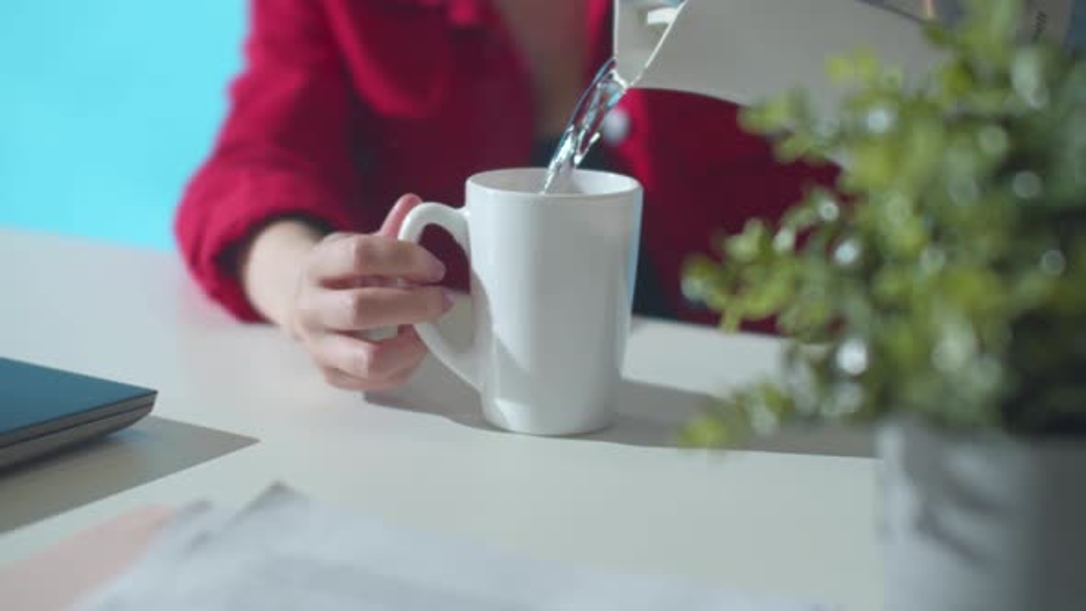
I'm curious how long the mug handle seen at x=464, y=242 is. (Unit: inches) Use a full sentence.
A ruler laid along the mug handle seen at x=464, y=242 would read about 3.3 inches.

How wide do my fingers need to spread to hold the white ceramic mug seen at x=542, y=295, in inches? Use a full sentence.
To fit around the white ceramic mug seen at x=542, y=295, the fingers should spread 3.9 inches.

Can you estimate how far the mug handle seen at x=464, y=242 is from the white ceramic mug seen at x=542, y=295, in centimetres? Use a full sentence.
The segment joining the white ceramic mug seen at x=542, y=295 and the mug handle seen at x=464, y=242 has a length of 5.2 centimetres.

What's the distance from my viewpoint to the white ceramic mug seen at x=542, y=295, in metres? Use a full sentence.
In this image, the depth of the white ceramic mug seen at x=542, y=295 is roughly 0.831 metres.

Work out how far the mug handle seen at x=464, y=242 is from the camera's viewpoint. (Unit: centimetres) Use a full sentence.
The range from the camera to the mug handle seen at x=464, y=242 is 85.9 centimetres.

